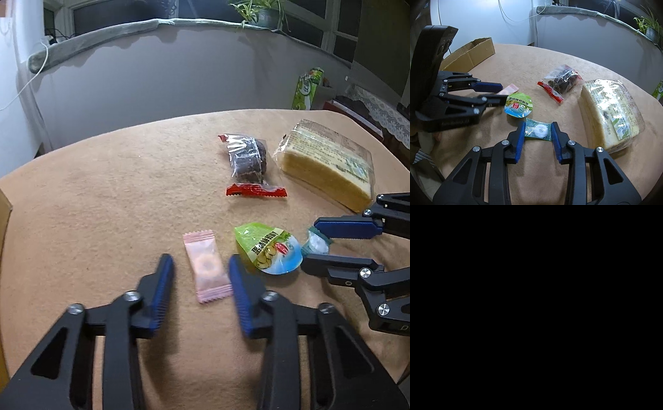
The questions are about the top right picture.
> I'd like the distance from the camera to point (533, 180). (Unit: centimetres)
Approx. 8.2 centimetres.
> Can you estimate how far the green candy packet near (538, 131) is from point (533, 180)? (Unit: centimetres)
Approx. 6.4 centimetres.
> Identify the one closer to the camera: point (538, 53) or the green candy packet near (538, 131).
The green candy packet near (538, 131).
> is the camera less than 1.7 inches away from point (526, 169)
No.
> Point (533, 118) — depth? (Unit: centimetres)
Approx. 13.7 centimetres.
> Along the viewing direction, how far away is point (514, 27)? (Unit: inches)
Approx. 19.2 inches.
